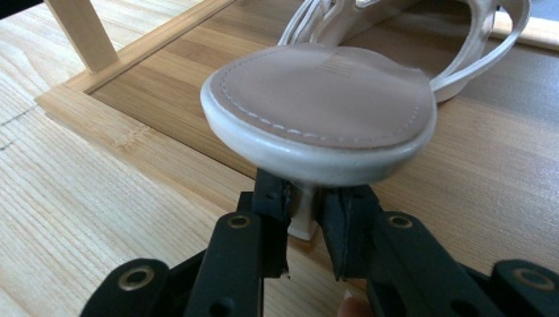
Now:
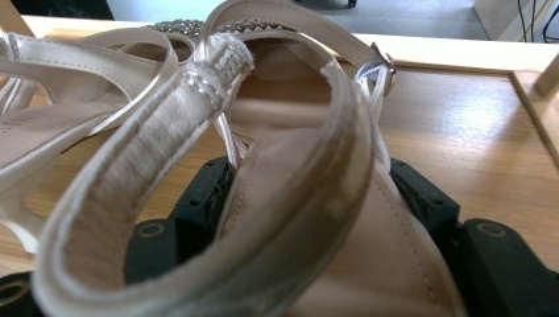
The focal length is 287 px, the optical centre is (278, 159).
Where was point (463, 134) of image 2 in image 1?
out of view
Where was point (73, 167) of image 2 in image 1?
hidden
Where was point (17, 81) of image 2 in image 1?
[316, 4]
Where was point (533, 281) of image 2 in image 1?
on the gripper
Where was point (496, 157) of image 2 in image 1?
out of view
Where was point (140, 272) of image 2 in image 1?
on the gripper
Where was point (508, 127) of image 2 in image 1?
out of view
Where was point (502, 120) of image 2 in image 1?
out of view
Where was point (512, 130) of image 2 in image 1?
out of view
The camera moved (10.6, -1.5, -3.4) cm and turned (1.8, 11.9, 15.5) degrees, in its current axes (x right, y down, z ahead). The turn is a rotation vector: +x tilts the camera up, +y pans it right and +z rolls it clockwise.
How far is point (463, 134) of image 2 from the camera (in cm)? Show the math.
Match in image 1: out of view, so can't triangulate
Depth: about 18.9 cm
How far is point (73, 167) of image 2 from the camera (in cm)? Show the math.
Match in image 1: hidden, so can't triangulate
Depth: about 18.4 cm
